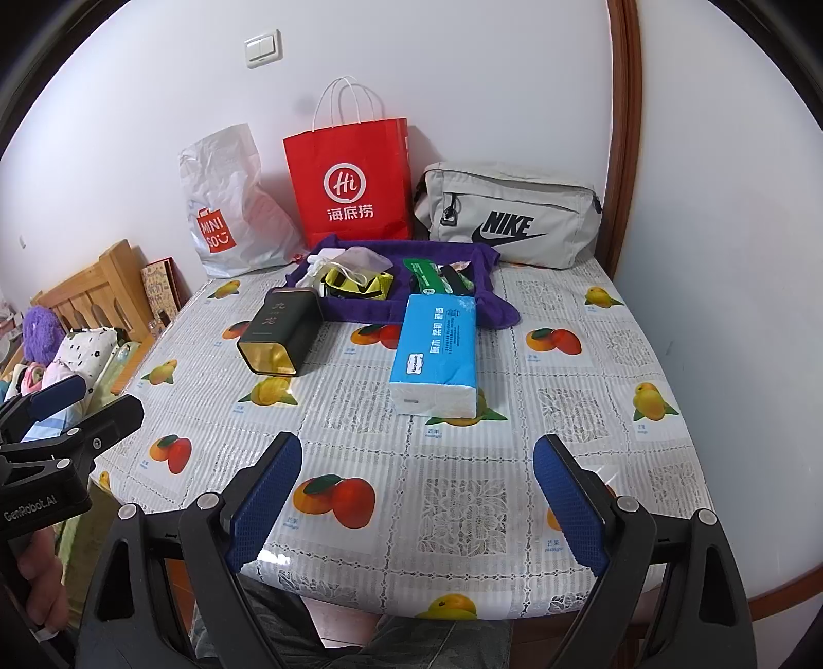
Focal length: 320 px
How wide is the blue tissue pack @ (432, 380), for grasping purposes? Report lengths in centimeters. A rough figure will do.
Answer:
Somewhere near 8 cm.
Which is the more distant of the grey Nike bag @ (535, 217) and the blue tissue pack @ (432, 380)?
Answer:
I'd go with the grey Nike bag.
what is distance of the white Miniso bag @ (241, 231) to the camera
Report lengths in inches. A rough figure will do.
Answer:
Estimated at 21 in.
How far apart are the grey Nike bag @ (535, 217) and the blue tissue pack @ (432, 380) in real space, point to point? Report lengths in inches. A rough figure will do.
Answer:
Somewhere around 16 in.
